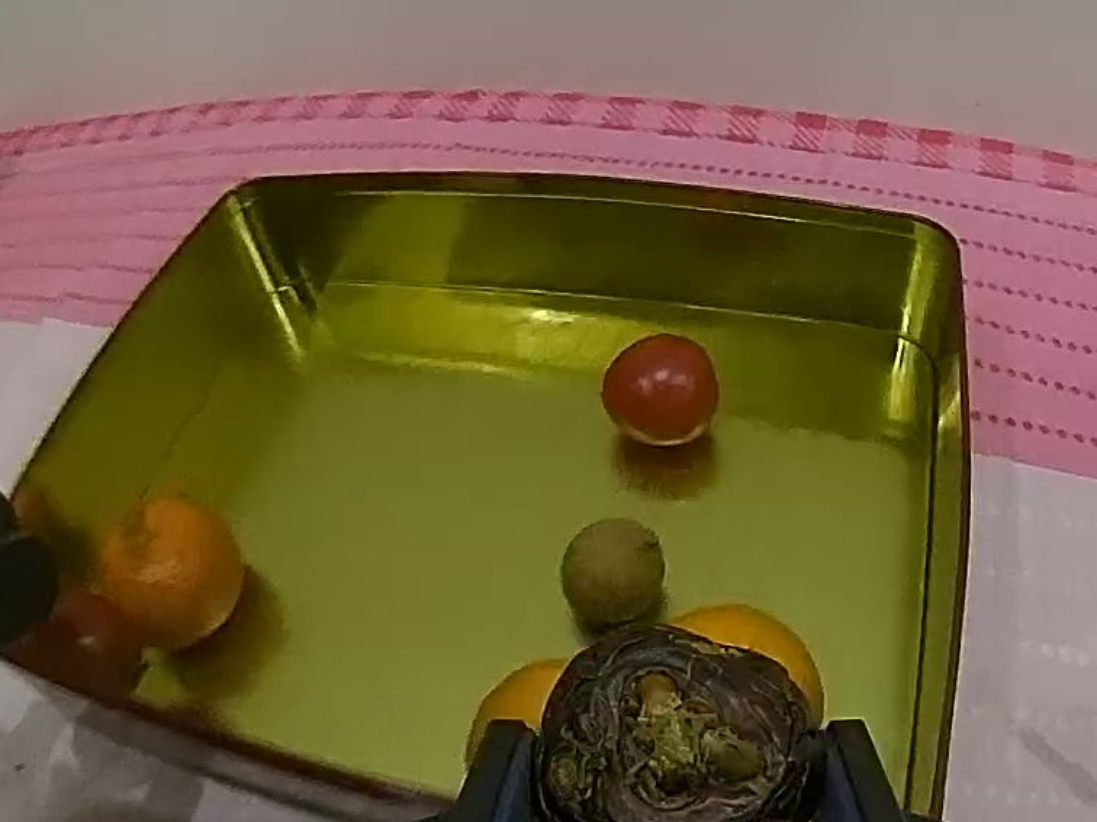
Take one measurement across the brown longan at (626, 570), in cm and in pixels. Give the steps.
True span ≈ 2.5 cm
Edges: (561, 588), (665, 560)
Span in pixels = √((665 − 561)² + (588 − 560)²) = 108 px
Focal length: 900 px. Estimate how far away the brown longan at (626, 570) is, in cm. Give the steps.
Distance = focal length × true span / span in pixels = 900 × 2.5 / 108 = 20.8 cm
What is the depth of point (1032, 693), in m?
0.204
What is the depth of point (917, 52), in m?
0.304
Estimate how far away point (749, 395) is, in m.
0.260
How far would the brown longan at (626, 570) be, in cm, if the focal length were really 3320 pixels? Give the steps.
Distance = focal length × true span / span in pixels = 3320 × 2.5 / 108 = 76.9 cm
